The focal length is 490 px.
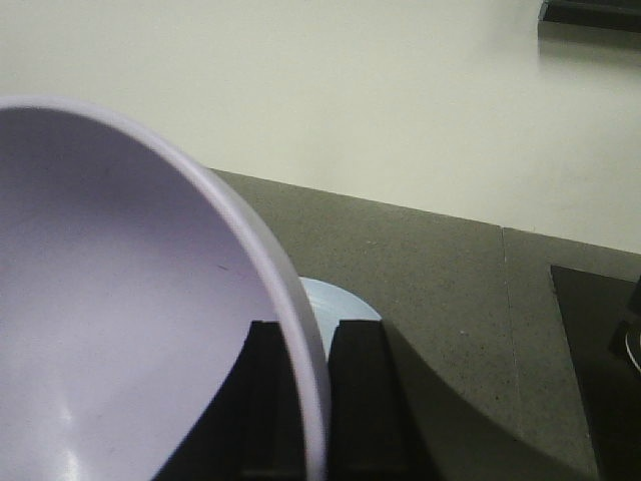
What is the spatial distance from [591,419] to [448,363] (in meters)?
0.132

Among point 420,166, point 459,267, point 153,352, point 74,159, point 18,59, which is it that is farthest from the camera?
point 18,59

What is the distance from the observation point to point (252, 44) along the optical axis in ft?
2.583

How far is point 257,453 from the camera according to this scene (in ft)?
0.237

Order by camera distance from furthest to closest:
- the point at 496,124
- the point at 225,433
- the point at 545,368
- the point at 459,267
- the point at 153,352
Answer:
the point at 496,124, the point at 459,267, the point at 545,368, the point at 153,352, the point at 225,433

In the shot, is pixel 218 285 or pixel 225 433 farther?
pixel 218 285

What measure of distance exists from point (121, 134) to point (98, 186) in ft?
0.090

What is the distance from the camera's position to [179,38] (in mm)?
819

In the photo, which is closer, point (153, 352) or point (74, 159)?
point (74, 159)

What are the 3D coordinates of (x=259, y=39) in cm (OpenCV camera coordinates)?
(-9.5, -29.2, 78.1)

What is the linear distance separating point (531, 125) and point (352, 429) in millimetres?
726

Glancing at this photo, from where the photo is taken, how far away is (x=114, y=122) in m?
0.100

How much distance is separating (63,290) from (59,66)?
907 mm

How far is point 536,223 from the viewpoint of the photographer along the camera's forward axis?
0.774 meters

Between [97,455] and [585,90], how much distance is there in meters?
0.725

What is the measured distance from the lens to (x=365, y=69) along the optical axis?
75.2 centimetres

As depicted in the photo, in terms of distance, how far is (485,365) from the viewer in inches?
20.03

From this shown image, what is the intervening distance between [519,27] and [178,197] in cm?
67.4

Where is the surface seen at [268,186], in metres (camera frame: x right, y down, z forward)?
(-0.089, -0.067, 0.858)

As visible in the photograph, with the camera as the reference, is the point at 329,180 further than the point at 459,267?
Yes

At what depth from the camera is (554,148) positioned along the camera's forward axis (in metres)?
0.721

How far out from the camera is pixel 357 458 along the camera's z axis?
0.074 m

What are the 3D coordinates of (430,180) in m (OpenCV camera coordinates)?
(0.176, -0.072, 0.796)
